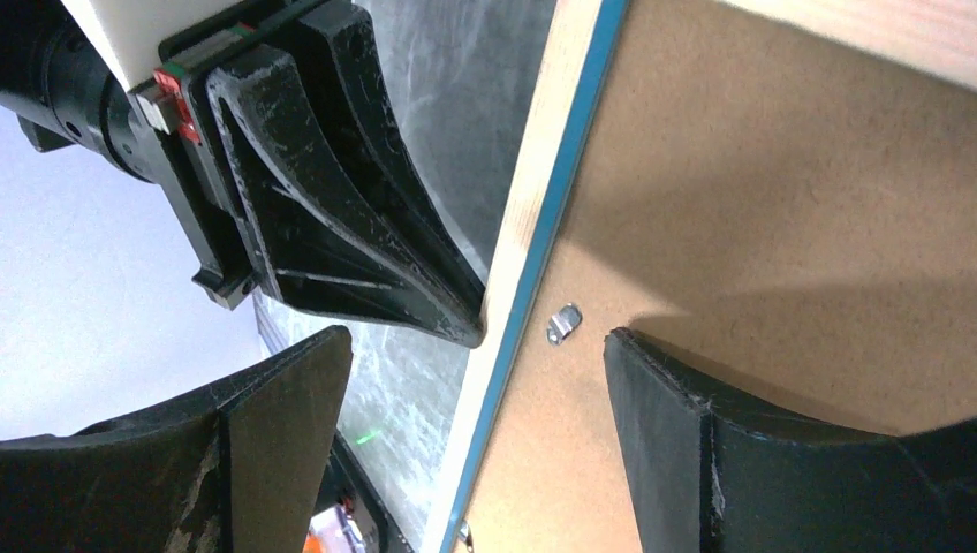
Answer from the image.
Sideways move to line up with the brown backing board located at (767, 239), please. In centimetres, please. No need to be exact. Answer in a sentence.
The lateral offset of the brown backing board located at (767, 239) from the gripper fingertips is 7 centimetres to the right.
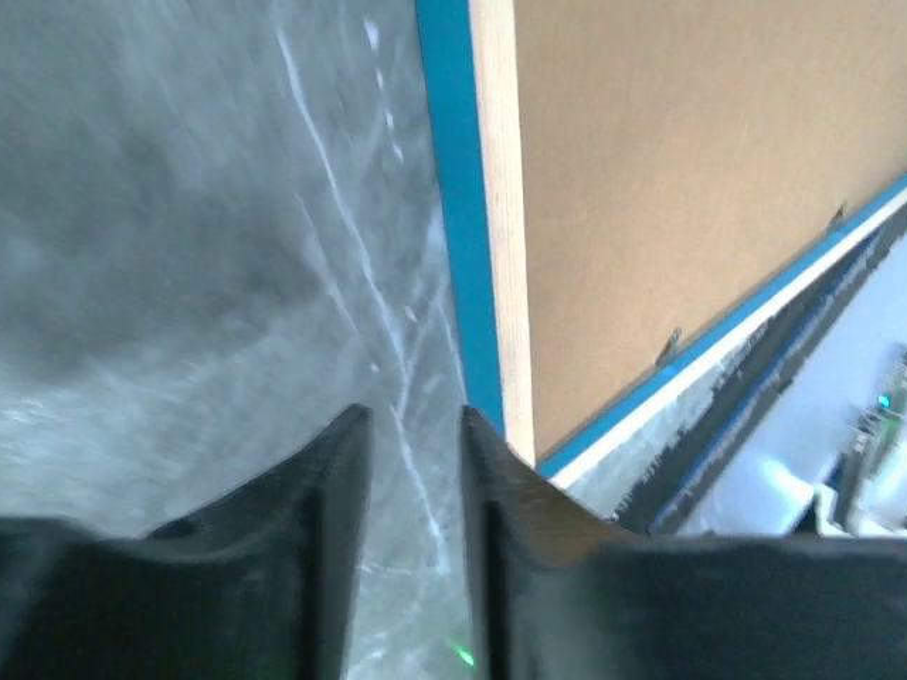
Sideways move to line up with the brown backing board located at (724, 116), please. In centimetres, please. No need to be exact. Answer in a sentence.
The lateral offset of the brown backing board located at (724, 116) from the gripper fingertips is 12 centimetres to the right.
